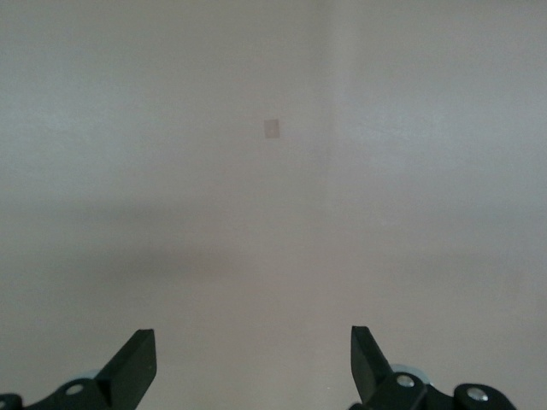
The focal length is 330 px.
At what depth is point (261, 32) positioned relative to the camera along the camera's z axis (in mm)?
519

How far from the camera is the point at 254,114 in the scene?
1.756ft

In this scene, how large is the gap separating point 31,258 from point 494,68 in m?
0.833

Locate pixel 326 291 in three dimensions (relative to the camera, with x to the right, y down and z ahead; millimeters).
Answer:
(87, 145, 578)

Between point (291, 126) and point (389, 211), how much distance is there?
0.716 feet

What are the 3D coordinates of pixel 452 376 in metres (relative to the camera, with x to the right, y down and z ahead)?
(0.327, 0.311, 0.608)

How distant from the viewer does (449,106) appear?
1.786ft

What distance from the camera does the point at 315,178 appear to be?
55.2 cm

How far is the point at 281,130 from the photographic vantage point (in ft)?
1.772

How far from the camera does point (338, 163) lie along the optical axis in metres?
0.550

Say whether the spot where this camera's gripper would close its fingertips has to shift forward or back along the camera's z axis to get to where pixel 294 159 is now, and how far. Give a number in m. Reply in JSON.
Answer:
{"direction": "forward", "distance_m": 0.383}

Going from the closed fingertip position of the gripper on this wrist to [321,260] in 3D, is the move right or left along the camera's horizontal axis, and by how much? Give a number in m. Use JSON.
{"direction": "right", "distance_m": 0.089}

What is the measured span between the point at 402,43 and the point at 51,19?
551 millimetres

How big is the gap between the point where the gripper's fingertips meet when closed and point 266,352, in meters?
0.467

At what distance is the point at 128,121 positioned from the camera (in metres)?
0.530

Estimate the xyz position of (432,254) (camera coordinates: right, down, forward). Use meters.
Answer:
(0.272, 0.081, 0.576)

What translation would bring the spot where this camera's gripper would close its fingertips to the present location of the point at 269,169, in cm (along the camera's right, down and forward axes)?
(0.0, -12.7, 38.3)

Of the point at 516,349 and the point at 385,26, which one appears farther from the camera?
the point at 516,349

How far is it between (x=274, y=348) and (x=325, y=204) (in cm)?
27.1

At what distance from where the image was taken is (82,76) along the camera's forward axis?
1.701 ft

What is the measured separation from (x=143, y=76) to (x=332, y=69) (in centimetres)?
30.1

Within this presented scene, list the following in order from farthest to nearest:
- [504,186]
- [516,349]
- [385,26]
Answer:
[516,349], [504,186], [385,26]

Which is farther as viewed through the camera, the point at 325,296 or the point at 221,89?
the point at 325,296

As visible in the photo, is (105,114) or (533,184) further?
(533,184)

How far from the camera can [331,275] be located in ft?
1.885

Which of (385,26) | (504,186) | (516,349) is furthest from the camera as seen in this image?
(516,349)

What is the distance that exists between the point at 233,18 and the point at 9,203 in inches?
18.59
